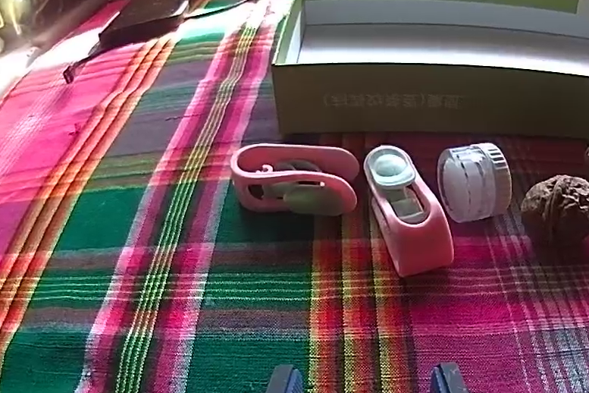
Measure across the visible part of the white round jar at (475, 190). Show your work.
Actual span ≈ 2.7 cm
Edge pixels: (466, 145), (481, 219)
Span in the image = sqrt((481 - 466)^2 + (219 - 145)^2) = 76 px
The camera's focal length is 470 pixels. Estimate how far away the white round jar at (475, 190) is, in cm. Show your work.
Distance from the camera = focal length * actual span / span in the image = 470 * 2.7 / 76 = 16.7 cm
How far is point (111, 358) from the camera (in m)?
0.133
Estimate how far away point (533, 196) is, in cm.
15.6
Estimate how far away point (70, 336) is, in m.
0.137
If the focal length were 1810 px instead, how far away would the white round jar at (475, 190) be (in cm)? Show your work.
Distance from the camera = focal length * actual span / span in the image = 1810 * 2.7 / 76 = 64.3 cm
